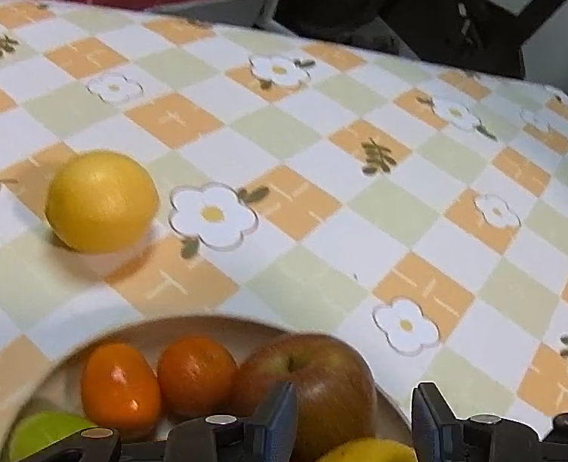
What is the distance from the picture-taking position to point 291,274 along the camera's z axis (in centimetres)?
33.4

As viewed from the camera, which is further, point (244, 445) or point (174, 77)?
point (174, 77)

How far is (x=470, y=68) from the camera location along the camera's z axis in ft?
4.198

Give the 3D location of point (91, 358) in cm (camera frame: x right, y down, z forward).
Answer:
(-8.4, 5.3, 22.8)

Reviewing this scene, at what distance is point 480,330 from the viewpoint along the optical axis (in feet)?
1.121

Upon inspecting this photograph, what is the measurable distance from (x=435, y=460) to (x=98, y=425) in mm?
156

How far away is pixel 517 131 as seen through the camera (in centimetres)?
55.1

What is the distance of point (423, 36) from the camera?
1360 millimetres

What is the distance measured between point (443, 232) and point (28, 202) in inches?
11.18

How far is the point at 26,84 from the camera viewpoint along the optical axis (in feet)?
1.291

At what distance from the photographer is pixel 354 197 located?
0.400 m

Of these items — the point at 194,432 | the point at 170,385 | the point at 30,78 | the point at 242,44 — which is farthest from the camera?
the point at 242,44

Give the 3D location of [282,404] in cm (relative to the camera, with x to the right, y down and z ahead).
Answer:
(-0.1, 4.1, 13.0)

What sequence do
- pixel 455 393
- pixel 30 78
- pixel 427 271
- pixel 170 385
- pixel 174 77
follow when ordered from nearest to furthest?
pixel 170 385, pixel 455 393, pixel 427 271, pixel 30 78, pixel 174 77

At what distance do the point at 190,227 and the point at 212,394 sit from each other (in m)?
0.135

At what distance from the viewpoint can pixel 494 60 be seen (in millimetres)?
1226

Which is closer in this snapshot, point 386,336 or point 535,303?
point 386,336

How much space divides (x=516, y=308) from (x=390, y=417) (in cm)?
15.9

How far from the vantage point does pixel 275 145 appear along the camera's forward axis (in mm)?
419

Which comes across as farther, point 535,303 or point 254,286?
point 535,303

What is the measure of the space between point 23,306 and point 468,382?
25.2 cm

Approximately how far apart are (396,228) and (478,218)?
0.268ft

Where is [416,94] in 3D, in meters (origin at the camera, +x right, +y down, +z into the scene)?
(0.129, -0.137, 0.540)
